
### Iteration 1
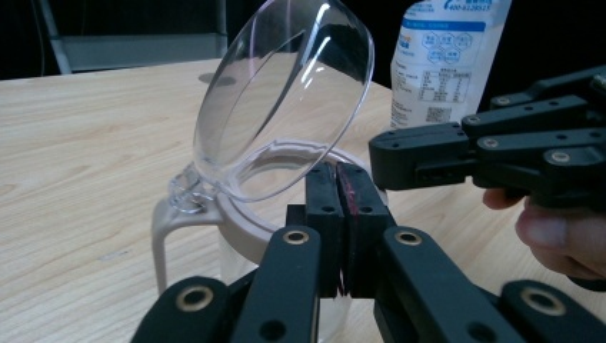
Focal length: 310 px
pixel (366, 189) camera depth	3.6 inches
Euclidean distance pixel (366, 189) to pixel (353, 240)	0.8 inches
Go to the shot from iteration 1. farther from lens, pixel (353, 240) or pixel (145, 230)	Pixel (145, 230)
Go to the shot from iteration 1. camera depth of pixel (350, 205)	3.2 inches

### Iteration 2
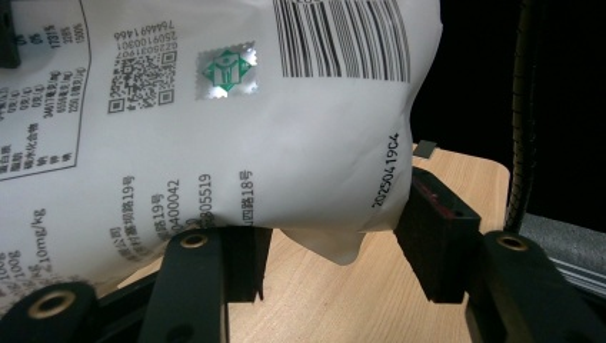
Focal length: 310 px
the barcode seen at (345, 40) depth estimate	2.9 inches
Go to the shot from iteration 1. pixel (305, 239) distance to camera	2.8 inches
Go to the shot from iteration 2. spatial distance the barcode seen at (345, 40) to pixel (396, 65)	0.5 inches
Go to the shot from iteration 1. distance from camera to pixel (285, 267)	2.4 inches
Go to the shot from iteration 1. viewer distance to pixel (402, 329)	2.6 inches
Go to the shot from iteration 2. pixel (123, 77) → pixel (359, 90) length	2.4 inches
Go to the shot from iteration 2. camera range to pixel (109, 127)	3.0 inches
